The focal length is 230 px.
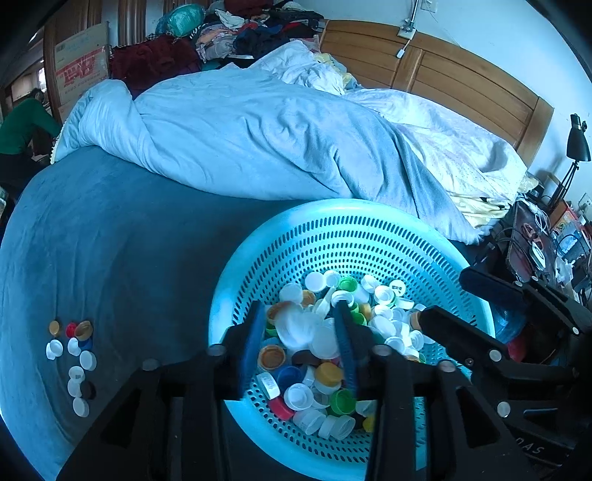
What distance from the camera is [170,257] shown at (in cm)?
35.9

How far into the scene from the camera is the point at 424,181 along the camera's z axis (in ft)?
1.407

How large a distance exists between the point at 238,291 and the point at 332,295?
0.147 metres

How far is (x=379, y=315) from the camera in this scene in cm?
30.2

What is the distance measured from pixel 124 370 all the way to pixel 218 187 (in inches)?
15.92

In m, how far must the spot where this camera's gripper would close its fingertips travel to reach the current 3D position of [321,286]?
0.213

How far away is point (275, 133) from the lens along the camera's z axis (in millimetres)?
487

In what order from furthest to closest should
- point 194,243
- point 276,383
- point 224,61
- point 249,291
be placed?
point 224,61 → point 194,243 → point 249,291 → point 276,383

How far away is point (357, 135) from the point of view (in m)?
0.487

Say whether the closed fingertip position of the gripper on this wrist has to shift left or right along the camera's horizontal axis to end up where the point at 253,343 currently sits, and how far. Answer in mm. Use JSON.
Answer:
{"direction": "left", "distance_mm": 18}

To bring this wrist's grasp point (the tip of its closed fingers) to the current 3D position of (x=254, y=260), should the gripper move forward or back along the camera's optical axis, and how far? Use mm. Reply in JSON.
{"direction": "forward", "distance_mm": 129}

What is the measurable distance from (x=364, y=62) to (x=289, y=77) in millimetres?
488

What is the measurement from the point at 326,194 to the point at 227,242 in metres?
0.222

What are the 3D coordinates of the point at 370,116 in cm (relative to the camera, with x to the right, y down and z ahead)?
(19.5, -35.6, 50.4)

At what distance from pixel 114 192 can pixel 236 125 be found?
0.380 metres

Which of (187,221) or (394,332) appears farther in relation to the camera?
(187,221)

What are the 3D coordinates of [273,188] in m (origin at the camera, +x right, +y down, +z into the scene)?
(-0.050, -0.135, 0.473)

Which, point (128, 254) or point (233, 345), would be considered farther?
point (128, 254)

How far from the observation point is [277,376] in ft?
0.692

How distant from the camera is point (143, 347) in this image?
0.827ft

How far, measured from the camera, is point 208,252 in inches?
14.87

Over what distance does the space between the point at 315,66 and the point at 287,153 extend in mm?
708

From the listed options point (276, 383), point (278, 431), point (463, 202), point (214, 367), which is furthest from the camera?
point (463, 202)

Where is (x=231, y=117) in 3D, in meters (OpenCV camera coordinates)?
(-0.178, -0.368, 0.532)

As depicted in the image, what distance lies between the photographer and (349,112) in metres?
0.513

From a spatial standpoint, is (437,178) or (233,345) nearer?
(233,345)

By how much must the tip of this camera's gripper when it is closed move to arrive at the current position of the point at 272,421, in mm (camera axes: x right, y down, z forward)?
(-22, 125, 39)
